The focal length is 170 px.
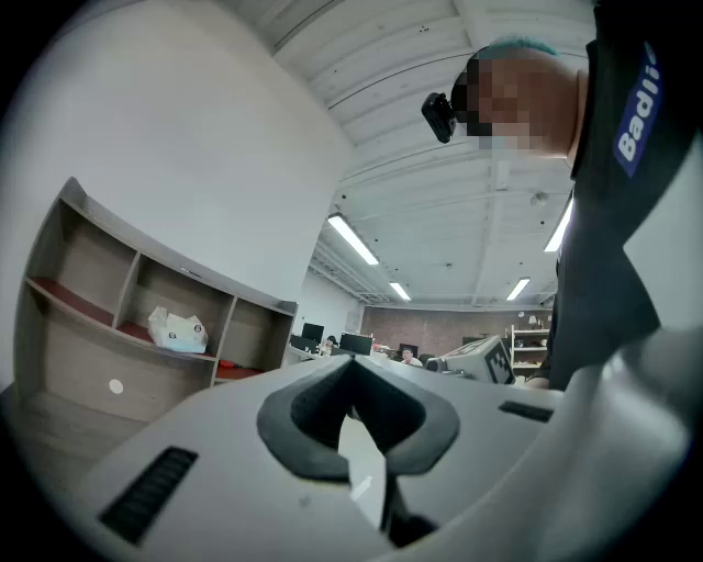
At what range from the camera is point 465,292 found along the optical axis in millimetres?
4194

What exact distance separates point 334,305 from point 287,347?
4.389 m

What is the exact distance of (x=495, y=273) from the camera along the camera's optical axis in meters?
2.898

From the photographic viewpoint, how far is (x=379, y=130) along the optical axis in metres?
1.214

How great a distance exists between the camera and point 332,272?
447.8cm

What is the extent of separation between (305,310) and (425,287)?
3334mm

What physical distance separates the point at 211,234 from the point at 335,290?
15.184ft

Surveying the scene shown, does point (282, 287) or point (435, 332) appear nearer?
point (282, 287)

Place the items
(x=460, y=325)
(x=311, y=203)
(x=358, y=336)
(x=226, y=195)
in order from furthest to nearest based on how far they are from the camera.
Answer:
(x=460, y=325) > (x=358, y=336) > (x=311, y=203) > (x=226, y=195)

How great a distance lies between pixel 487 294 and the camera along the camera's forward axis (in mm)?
3846

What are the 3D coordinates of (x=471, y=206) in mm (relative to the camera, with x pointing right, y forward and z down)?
(1535, 1759, -928)

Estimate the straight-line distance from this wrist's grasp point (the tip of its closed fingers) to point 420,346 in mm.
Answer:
5440

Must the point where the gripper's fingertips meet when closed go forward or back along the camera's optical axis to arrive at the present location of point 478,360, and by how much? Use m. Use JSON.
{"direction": "forward", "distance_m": 0.023}

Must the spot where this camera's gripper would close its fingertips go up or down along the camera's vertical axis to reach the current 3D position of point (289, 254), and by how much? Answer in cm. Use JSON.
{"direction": "up", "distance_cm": 17.8}

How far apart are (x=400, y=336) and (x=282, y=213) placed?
16.802ft

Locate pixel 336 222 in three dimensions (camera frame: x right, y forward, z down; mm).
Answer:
(-188, 1945, -691)

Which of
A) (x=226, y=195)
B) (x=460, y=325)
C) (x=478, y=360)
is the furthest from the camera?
(x=460, y=325)

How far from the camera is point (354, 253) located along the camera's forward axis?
3432 millimetres

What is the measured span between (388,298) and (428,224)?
10.665ft

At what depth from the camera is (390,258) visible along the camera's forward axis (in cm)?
341.6

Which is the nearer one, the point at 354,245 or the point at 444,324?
the point at 354,245

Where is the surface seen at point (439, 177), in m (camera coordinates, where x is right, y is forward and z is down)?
(0.965, 1.531, -1.123)

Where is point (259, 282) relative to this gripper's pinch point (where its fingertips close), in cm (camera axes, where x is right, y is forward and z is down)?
(-40.4, 54.7, -3.8)

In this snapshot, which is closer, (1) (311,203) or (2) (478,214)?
(1) (311,203)

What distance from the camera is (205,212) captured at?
46.5 cm

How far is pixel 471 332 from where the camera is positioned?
431.6 cm

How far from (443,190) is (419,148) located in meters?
0.614
